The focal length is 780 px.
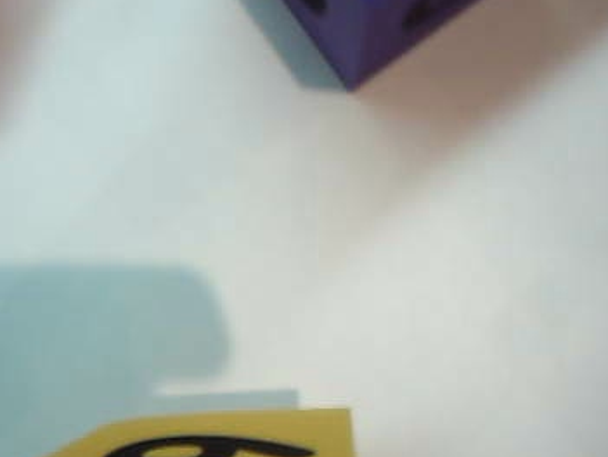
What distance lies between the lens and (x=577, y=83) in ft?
0.616

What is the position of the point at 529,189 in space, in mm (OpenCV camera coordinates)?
(51, -9, 185)

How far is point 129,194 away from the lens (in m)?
0.185

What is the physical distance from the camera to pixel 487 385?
0.592 feet

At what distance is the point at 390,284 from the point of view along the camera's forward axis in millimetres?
183

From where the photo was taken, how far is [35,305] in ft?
0.597

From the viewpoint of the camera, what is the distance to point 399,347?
18.1 cm

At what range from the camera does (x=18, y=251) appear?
0.183m

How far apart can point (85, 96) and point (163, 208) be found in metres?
0.033

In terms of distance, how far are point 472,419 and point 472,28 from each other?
3.56 inches

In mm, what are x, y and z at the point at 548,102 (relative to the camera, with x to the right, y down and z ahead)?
(56, -29, 187)

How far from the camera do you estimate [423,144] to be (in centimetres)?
18.6

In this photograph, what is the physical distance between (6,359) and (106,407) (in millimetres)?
27

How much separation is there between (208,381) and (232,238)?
34 mm

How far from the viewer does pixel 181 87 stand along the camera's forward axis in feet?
0.615

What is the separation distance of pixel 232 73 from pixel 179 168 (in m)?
0.026

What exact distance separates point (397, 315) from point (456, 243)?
0.022 m

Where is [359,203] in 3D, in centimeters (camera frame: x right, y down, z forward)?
(1.3, -0.6, 18.5)
